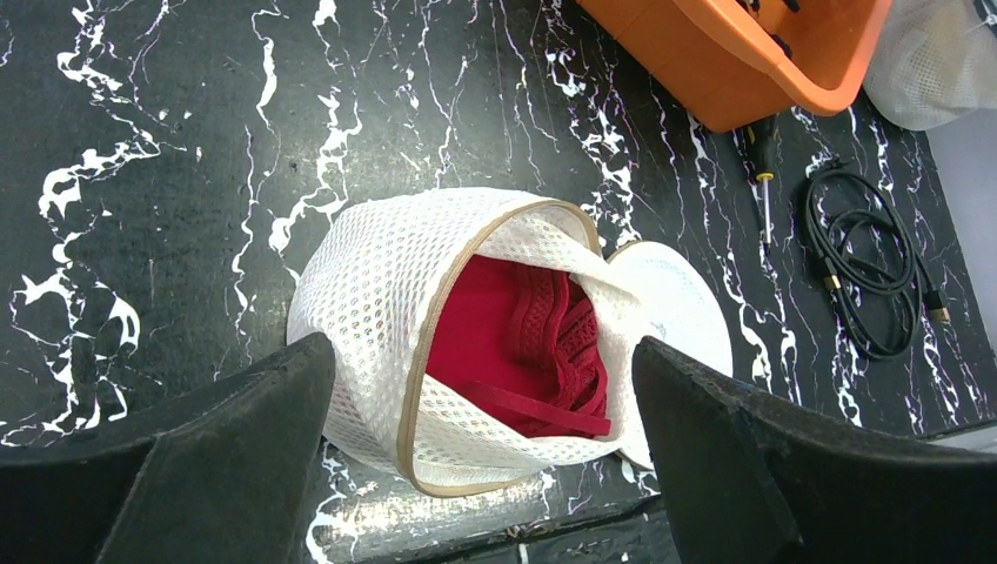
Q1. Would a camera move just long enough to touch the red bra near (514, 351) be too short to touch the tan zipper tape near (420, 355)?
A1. no

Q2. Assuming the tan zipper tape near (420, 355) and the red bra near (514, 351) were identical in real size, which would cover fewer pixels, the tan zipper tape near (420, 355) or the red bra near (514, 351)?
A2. the red bra

